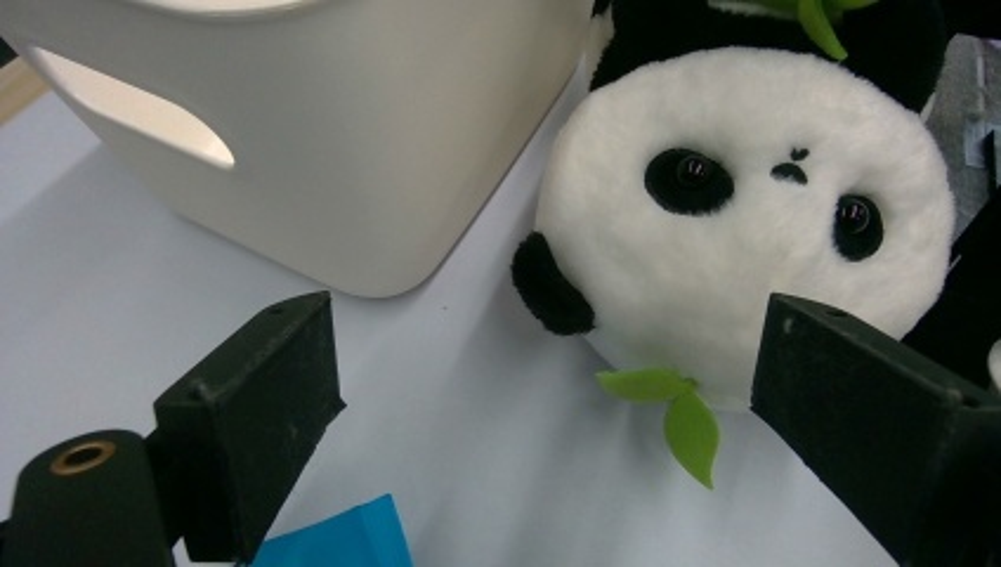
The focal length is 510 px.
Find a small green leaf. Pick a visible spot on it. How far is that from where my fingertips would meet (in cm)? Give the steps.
Where the fingertips would meet: pixel (544, 317), depth ≈ 11.4 cm
Small green leaf: pixel (690, 419), depth ≈ 17.2 cm
Ahead = object depth - fingertip depth = 17.2 - 11.4 = 5.8 cm
Right of the fingertips ≈ 5.4 cm
Down from the fingertips ≈ 3.8 cm
Total distance = sqrt(ahead^2 + right^2 + down^2) = sqrt(5.8^2 + 5.4^2 + 3.8^2) = 8.8 cm
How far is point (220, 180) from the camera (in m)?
0.192
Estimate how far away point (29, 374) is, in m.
0.227
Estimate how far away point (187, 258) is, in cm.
25.8
